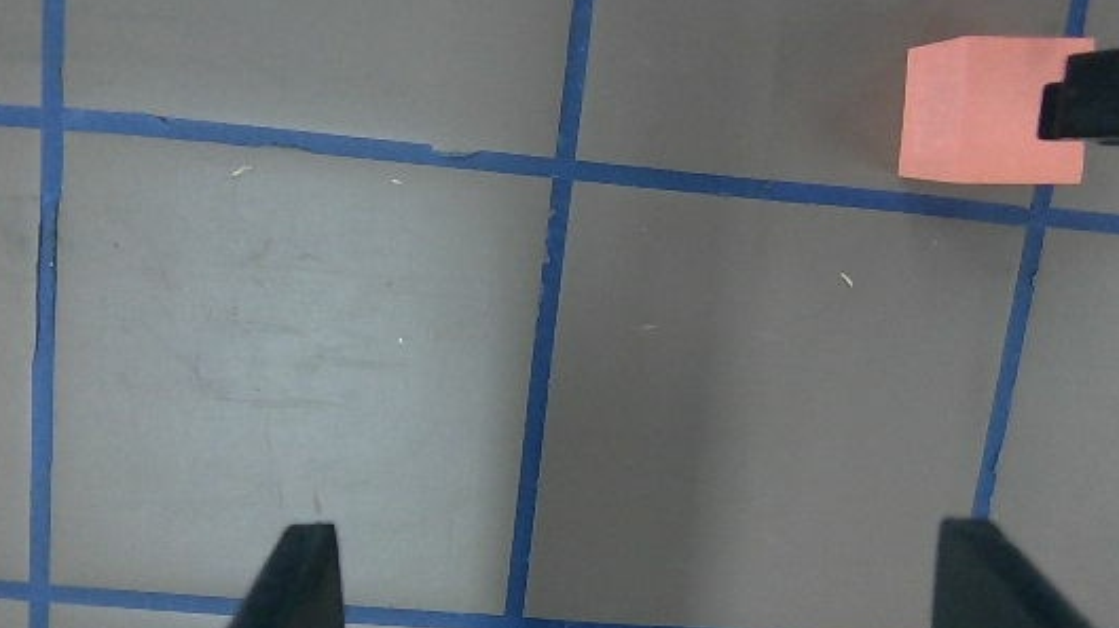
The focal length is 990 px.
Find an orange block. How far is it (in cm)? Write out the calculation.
Pixel: (974, 87)
Endpoints: (995, 181), (999, 36)
Size in pixels = √((999 − 995)² + (181 − 36)²) = 145 px
Actual size ≈ 6.2 cm
Distance = focal length × actual size / size in pixels = 990 × 6.2 / 145 = 42.3 cm
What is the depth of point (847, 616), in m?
0.529
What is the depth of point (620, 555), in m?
0.514
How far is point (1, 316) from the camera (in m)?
0.473
